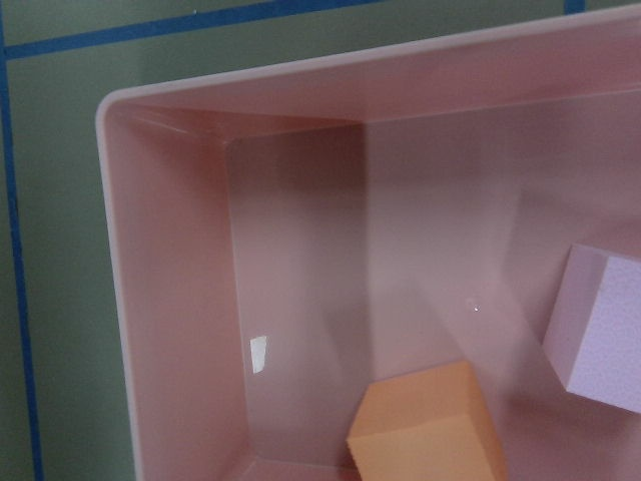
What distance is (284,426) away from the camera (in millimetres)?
312

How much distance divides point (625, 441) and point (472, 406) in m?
0.10

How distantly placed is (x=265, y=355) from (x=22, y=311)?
0.718 feet

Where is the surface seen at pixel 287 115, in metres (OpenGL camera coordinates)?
(-0.018, 0.069, -0.258)

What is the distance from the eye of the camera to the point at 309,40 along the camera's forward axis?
11.14 inches

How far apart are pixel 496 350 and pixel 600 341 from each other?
77mm

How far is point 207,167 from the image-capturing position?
0.29m

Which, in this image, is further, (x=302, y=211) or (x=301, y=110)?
(x=302, y=211)

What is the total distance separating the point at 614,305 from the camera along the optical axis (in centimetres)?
19.1

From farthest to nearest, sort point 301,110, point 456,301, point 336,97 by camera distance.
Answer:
point 456,301, point 301,110, point 336,97

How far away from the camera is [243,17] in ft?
0.96

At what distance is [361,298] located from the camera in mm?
287

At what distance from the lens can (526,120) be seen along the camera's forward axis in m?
0.25

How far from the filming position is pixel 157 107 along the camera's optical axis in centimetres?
22.9

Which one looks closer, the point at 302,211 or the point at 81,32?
the point at 302,211

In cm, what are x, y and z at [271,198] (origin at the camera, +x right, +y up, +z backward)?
(-3.1, 2.6, -29.8)

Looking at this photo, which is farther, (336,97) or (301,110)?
(301,110)

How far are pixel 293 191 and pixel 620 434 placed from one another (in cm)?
23.1

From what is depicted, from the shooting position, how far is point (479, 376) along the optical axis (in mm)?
271

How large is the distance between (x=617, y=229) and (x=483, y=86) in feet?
0.35

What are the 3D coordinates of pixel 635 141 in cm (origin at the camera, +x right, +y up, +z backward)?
(16.1, 5.0, -23.5)

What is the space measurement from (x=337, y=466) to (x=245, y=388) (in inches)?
3.12

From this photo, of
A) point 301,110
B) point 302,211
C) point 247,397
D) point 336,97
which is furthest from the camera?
point 247,397
